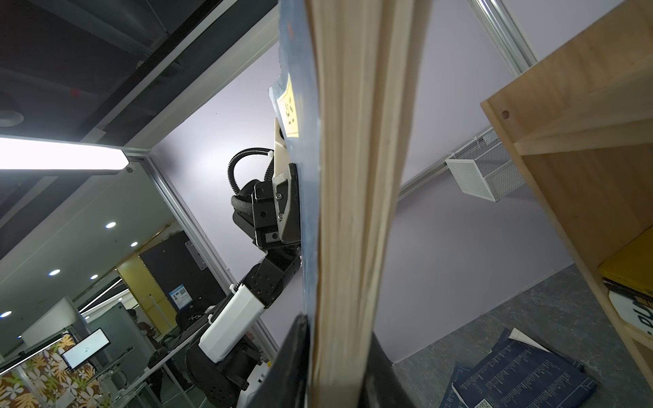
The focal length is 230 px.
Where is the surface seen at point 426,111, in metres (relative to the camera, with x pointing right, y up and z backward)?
(0.271, 0.223, -0.642)

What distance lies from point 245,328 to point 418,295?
0.494m

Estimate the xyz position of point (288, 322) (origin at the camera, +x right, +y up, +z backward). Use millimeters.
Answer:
(-134, -382, -743)

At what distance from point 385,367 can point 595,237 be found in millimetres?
309

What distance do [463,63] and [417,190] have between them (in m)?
0.344

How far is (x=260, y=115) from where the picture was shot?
69.0 centimetres

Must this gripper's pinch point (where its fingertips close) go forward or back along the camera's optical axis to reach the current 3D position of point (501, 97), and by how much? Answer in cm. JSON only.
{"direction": "forward", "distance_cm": 13.9}

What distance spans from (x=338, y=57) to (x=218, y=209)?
775 millimetres

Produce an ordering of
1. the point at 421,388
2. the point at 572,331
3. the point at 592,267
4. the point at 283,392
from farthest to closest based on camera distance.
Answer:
1. the point at 421,388
2. the point at 572,331
3. the point at 592,267
4. the point at 283,392

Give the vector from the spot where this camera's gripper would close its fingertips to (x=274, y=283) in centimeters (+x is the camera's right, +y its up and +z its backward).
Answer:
(-8.8, -8.1, -27.6)

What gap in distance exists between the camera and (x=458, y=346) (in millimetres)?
588

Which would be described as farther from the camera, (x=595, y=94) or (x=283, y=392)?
(x=595, y=94)

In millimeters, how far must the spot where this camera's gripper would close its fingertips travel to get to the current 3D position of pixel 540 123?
281

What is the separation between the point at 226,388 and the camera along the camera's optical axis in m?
0.420

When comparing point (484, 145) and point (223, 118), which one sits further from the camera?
point (223, 118)

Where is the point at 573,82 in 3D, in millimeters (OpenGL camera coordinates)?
(240, 105, -224)

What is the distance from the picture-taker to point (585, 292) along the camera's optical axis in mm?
508

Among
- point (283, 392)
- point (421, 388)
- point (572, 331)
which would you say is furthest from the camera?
point (421, 388)

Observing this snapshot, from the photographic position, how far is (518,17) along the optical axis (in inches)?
22.31

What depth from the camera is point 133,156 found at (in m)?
0.673

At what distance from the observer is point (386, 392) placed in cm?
5.6

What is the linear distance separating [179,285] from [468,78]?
108.9 centimetres

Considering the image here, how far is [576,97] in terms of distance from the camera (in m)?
0.226

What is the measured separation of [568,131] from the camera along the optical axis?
176mm

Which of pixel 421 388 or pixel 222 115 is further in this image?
pixel 222 115

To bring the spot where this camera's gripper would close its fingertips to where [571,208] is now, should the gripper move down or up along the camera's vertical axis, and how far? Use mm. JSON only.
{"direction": "up", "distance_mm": 39}

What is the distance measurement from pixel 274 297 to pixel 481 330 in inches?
21.53
